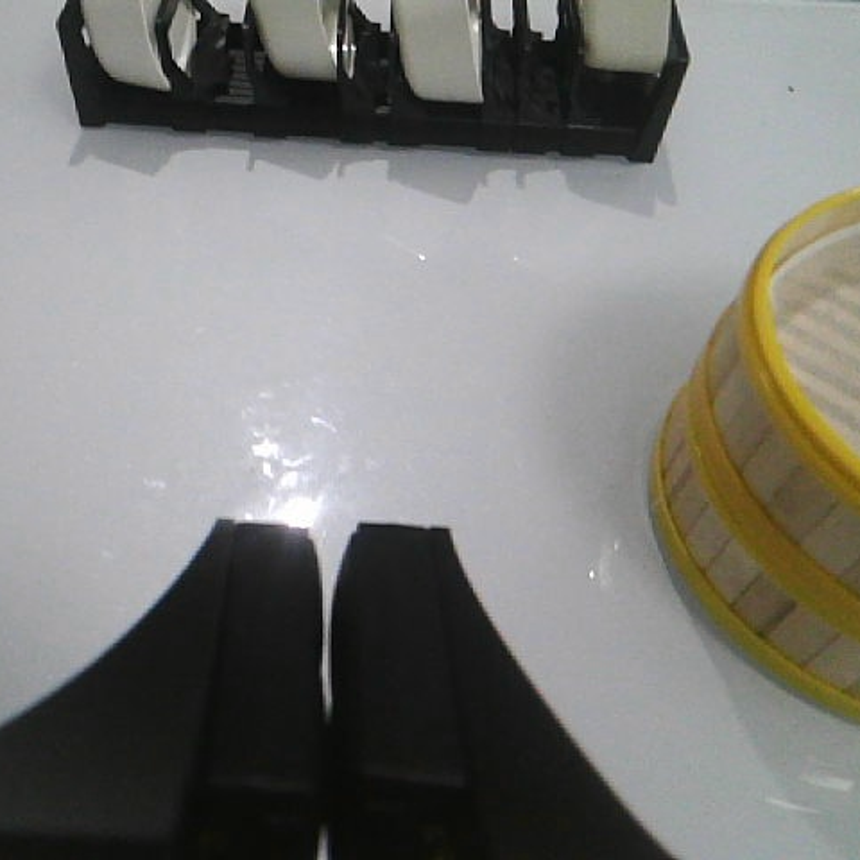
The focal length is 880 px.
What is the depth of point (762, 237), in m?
0.56
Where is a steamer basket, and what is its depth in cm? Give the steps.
Position in the image: (776, 497)
Edges: (776, 233), (776, 672)
Span in the image = 672 − 233 = 439 px
Real span ≈ 18.7 cm
Depth = focal length × real span / span in the image = 880 × 18.7 / 439 = 37.5 cm
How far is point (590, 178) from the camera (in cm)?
59.6
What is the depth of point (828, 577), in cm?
33.4
